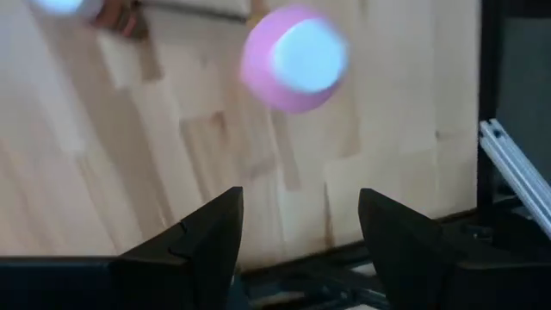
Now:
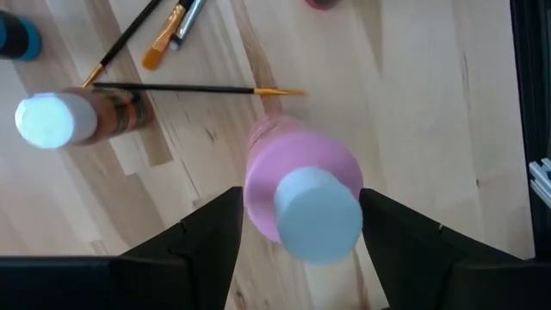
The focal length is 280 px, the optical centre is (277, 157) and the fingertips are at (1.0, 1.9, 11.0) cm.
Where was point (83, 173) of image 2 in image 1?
[72, 81]
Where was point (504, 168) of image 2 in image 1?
[459, 124]
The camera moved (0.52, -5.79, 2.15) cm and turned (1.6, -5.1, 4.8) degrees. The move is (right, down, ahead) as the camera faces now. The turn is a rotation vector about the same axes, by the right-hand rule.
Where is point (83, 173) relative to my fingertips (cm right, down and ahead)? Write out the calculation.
Match in image 1: (72, 81)
Lens distortion: small
Corrected for the turn = (72, 81) rotated by (-1.6, 5.1, -4.8) degrees = (104, 109)
Parallax in y = 109 - 173 = -64 px
Pixels from centre = 109 - 157 = -48 px
Depth = (focal length * move down - pixels from centre * move ahead) / parallax = (280 * (-5.79) - (-48) * 2.15) / (-64) = (-1621.2 - (-103.2)) / (-64) = -1518 / (-64) = 23.7 cm
Right of the camera: about -16.6 cm
Down from the camera: about 1.4 cm
From the fingertips = (right, down, depth) - fingertips = (-16.6, 1.4, 23.7) - (1.0, 1.9, 11.0) = (-17.6, -0.5, 12.7) cm
Between the fingers? no
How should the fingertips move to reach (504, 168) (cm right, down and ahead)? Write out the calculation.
Match in image 1: (459, 124)
Lens distortion: small
Corrected for the turn = (459, 124) rotated by (-1.6, 5.1, -4.8) degrees = (493, 113)
Parallax in y = 113 - 168 = -55 px
Pixels from centre = 113 - 157 = -44 px
Depth = (focal length * move down - pixels from centre * move ahead) / parallax = (280 * (-5.79) - (-44) * 2.15) / (-55) = (-1621.2 - (-94.6)) / (-55) = -1526.6 / (-55) = 27.8 cm
Right of the camera: about 22.9 cm
Down from the camera: about 1.1 cm
From the fingertips = (right, down, depth) - fingertips = (22.9, 1.1, 27.8) - (1.0, 1.9, 11.0) = (21.9, -0.8, 16.8) cm
Between the fingers? no
